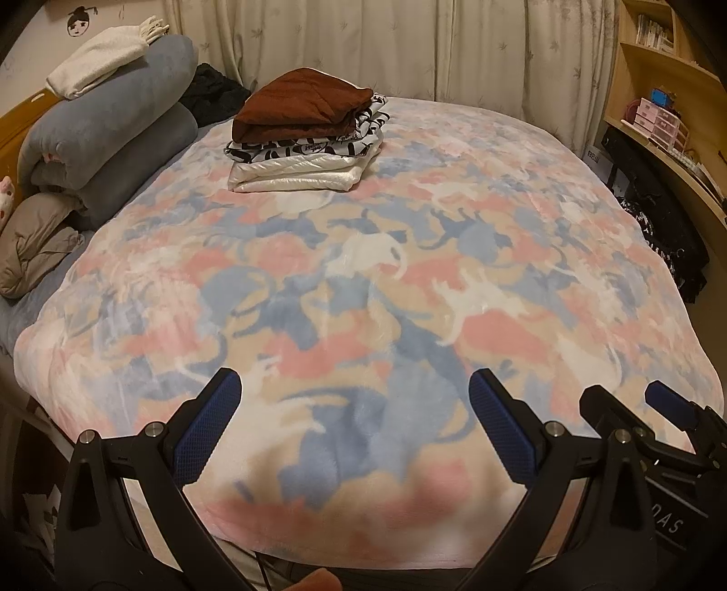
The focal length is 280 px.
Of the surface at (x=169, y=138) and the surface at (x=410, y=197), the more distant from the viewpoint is the surface at (x=169, y=138).
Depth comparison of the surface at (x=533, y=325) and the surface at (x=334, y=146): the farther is the surface at (x=334, y=146).
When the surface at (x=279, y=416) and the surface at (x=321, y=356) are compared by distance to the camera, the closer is the surface at (x=279, y=416).
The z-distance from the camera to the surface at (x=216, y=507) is 20.8cm.
